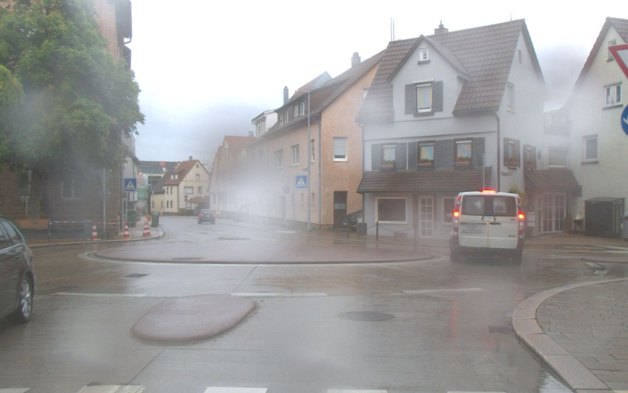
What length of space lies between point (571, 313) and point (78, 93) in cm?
2379

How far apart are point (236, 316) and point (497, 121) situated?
22.0m

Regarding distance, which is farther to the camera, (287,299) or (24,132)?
(24,132)

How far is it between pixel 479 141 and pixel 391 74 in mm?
6901

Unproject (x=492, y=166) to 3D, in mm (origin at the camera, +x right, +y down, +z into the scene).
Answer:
(7898, -1236, 27621)

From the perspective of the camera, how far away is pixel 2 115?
2732 cm

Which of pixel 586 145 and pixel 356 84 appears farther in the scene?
pixel 356 84

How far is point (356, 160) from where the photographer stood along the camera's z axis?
38921 millimetres

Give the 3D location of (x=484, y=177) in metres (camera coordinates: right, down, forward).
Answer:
(7.17, -0.75, 26.25)

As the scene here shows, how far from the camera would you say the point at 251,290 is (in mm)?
10830

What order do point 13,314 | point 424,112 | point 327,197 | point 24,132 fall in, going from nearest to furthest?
point 13,314
point 24,132
point 424,112
point 327,197

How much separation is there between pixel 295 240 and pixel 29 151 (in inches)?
662

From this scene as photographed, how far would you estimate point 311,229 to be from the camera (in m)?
38.5

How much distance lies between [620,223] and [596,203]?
145 cm

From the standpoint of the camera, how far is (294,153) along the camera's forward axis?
4562 cm

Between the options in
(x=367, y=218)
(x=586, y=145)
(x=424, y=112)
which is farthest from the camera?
(x=367, y=218)

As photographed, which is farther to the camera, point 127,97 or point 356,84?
point 356,84

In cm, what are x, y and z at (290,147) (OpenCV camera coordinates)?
(-167, -343, 4576)

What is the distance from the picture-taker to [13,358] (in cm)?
635

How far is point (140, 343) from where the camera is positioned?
22.3ft

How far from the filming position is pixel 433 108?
29233 millimetres

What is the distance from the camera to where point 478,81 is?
28.9 metres

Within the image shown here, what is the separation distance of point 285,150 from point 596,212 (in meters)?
23.4
